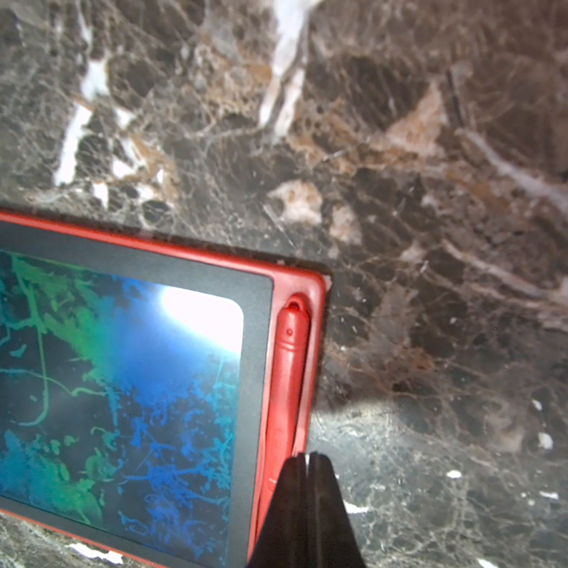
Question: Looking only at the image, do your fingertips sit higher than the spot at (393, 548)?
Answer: Yes.

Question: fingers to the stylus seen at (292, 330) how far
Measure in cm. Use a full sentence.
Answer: The gap between the jaw tips and the stylus seen at (292, 330) is about 4.0 cm.

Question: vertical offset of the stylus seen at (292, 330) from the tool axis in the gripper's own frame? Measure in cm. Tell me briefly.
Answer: Shift 3.5 cm up.

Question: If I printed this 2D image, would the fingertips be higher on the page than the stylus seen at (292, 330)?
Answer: No.

